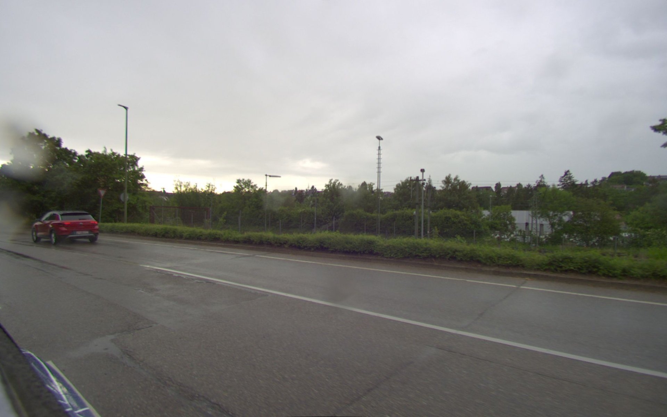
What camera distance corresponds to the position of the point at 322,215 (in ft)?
220

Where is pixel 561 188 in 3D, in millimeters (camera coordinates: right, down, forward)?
(33168, -2535, 49283)

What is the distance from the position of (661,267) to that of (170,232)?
18.2 meters

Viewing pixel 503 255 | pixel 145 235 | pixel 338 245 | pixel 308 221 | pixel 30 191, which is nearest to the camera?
pixel 503 255

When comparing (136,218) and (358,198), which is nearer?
(136,218)

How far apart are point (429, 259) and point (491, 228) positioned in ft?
162

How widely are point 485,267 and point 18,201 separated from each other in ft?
132

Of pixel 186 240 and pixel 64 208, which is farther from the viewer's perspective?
pixel 64 208

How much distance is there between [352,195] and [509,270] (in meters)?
59.7

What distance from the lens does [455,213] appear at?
2075 inches

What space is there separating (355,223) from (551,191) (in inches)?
1169

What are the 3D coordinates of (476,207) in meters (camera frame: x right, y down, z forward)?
(26.00, 0.05, 60.75)

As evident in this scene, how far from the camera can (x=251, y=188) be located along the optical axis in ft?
262

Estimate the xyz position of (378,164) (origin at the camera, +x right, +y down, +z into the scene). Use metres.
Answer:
(5.70, -4.72, 39.69)

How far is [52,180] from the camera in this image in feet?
107

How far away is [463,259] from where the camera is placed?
350 inches

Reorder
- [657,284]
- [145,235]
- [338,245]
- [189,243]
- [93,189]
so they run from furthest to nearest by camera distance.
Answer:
[93,189] > [145,235] > [189,243] > [338,245] > [657,284]

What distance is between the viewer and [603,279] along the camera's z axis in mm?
6747

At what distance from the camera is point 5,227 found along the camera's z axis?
3351 centimetres

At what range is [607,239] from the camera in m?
45.2

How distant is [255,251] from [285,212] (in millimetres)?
57252

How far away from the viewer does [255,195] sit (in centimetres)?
7490

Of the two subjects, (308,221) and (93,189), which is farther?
(308,221)
